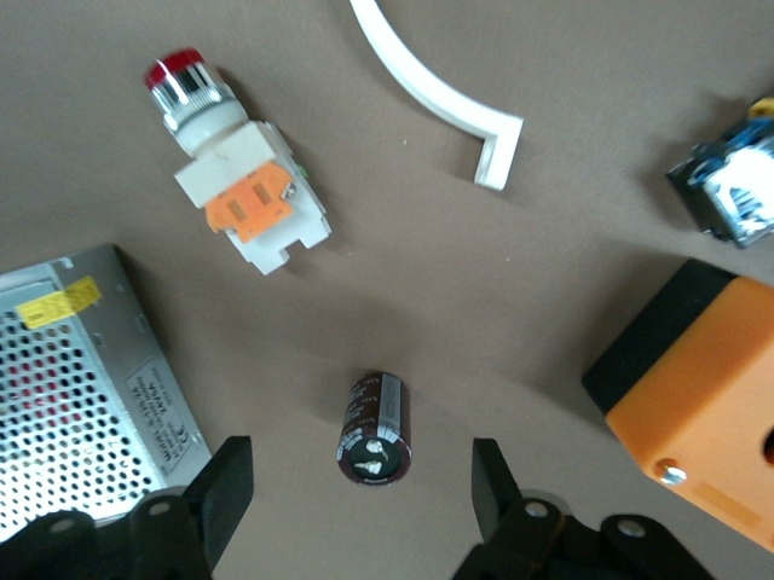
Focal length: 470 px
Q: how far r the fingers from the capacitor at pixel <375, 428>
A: Approx. 2.1 centimetres.
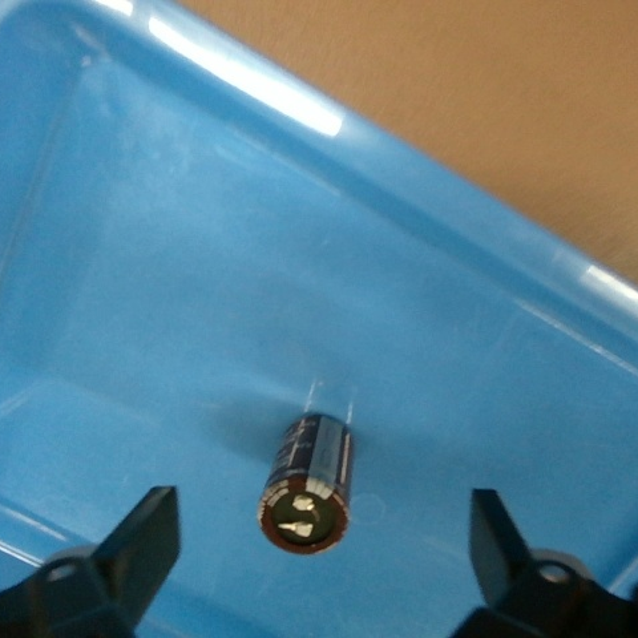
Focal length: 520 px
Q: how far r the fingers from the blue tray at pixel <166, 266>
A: Approx. 10.8 centimetres.
